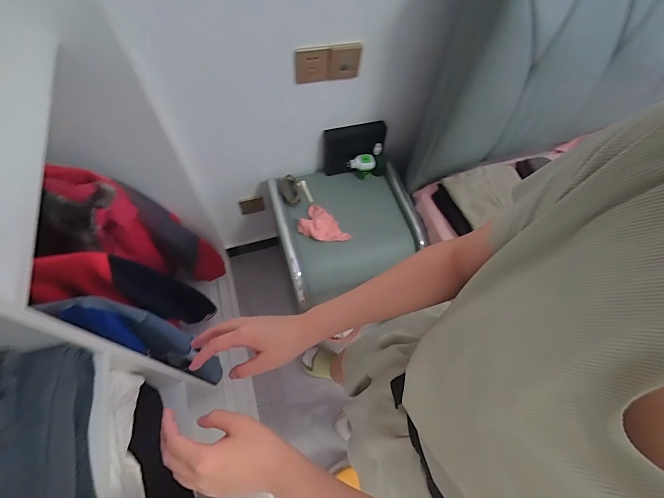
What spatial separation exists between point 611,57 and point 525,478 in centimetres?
108.5

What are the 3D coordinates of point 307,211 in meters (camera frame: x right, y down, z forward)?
(-0.077, -0.123, 1.062)

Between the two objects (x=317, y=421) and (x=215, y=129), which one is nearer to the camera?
(x=215, y=129)

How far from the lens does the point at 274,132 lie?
1.013 m

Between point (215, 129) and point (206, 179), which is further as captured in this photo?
point (206, 179)

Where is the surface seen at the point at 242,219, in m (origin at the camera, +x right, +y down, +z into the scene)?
(-0.340, -0.115, 1.282)

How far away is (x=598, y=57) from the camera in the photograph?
2.727 ft

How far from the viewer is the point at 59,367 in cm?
43.9

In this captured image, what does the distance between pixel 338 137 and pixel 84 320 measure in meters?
0.805

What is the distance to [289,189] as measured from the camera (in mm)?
1081

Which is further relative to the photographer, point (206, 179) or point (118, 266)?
point (206, 179)

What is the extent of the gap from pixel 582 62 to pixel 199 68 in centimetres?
96.5

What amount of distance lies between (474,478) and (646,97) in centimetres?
127.2

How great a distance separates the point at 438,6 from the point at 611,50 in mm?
482

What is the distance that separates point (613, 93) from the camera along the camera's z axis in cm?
93.1

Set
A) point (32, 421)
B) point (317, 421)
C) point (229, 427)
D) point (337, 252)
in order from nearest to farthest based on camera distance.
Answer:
point (229, 427) < point (32, 421) < point (337, 252) < point (317, 421)

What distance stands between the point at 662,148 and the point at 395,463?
1.357 feet

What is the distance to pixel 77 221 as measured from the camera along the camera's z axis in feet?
2.301

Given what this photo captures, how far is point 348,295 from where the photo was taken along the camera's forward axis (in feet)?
1.390

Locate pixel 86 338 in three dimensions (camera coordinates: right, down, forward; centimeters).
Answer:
(-34.9, 12.5, 49.1)

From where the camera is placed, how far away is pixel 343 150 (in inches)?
43.03

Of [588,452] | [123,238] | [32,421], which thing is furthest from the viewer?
[123,238]

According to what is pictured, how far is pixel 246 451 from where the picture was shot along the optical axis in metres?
0.330
